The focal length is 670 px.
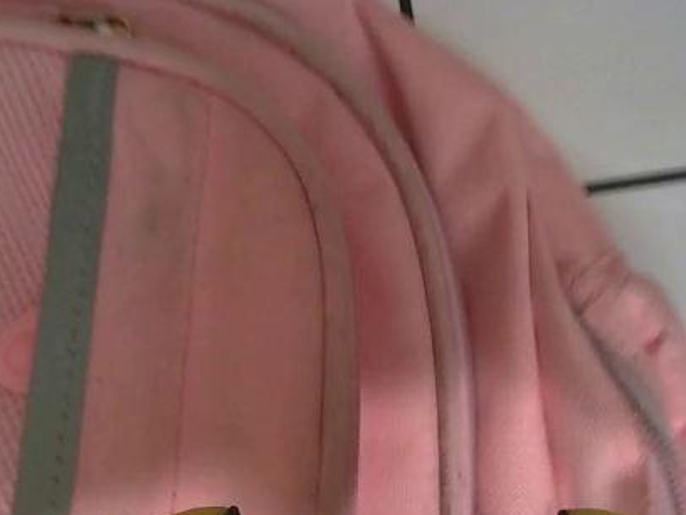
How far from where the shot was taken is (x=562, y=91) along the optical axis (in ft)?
0.663

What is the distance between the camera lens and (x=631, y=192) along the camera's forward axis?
0.646ft

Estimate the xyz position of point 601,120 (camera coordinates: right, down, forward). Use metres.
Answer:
(0.079, -0.042, 0.200)

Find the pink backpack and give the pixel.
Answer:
(241,312)

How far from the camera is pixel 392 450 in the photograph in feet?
0.463

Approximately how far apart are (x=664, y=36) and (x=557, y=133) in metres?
0.047

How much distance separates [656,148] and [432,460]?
0.403 feet

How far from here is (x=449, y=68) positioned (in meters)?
0.174

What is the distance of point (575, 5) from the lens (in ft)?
0.675

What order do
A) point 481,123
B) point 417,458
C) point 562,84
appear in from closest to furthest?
point 417,458 → point 481,123 → point 562,84

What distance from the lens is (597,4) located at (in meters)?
0.205

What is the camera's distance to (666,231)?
19.5 cm

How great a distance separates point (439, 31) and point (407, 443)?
0.421 ft

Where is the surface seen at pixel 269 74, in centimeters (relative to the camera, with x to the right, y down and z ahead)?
(-1.7, -4.3, 16.1)

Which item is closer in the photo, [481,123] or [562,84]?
[481,123]

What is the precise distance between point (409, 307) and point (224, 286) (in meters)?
0.041

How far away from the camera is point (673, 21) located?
20.4 cm
